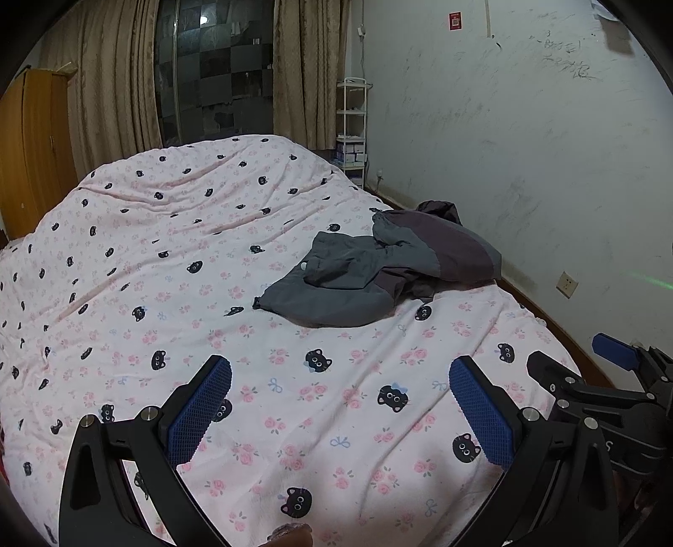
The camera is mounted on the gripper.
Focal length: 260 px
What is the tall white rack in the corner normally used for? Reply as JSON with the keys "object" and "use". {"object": "white rack", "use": "storing items on shelves"}
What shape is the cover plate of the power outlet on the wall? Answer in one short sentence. The outlet's cover plate is roughly square.
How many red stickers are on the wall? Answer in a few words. One red sticker.
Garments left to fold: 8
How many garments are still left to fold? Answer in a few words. 8 garments
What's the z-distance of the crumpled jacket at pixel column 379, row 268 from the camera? 36 cm
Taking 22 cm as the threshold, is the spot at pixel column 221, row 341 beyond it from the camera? Yes
